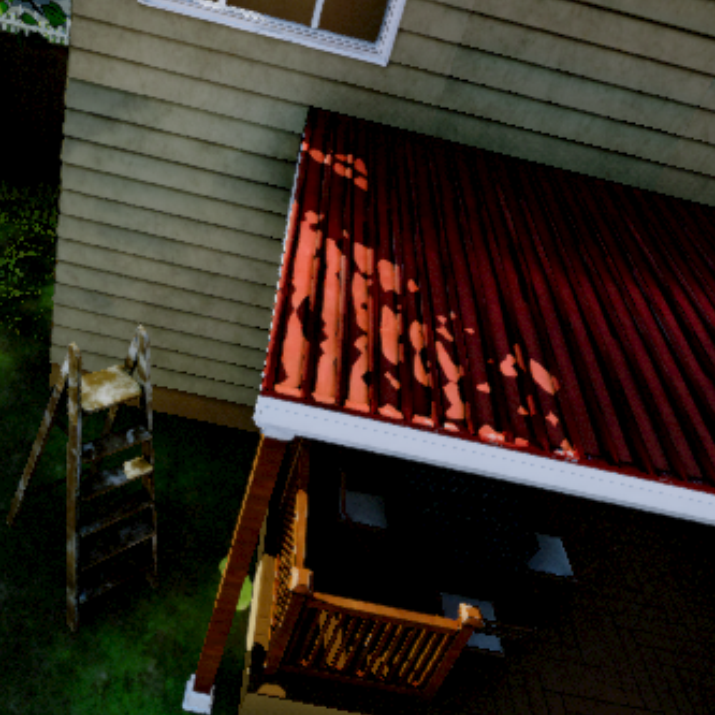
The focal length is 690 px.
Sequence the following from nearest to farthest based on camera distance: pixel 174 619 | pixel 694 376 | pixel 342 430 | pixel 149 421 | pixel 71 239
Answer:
pixel 342 430 < pixel 694 376 < pixel 149 421 < pixel 174 619 < pixel 71 239

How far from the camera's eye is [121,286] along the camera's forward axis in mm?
6433

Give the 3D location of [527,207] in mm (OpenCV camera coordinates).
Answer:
(1254, -1155, 5218)

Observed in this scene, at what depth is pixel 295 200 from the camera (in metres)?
4.39

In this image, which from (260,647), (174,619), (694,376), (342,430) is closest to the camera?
(342,430)

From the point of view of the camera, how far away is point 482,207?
5.02m

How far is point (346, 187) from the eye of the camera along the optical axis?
4.69 metres

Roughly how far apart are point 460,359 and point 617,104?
319 cm

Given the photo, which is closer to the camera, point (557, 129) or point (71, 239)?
point (557, 129)

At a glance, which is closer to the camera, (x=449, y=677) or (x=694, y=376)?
(x=694, y=376)

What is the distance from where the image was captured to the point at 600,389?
3.89 m

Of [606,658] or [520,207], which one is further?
[606,658]

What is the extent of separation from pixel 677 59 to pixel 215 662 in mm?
5613

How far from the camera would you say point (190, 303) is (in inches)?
258

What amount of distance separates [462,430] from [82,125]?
4248 millimetres

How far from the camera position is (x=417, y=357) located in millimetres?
3651

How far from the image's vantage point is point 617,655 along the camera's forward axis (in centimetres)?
622

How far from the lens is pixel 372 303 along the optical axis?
3.83 m

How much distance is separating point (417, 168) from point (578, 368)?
2.13m

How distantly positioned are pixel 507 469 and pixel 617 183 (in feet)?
11.7

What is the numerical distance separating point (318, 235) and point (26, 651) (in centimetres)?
374

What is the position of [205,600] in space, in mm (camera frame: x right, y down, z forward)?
(-1292, 1985, 5825)

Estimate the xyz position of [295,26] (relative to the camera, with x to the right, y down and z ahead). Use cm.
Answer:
(-50, -261, 515)
